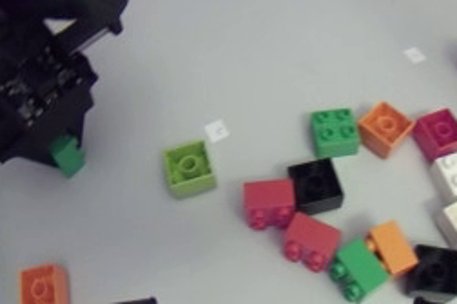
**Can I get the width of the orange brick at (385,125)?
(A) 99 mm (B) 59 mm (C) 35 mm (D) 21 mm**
C

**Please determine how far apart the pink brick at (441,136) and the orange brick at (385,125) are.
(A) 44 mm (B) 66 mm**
A

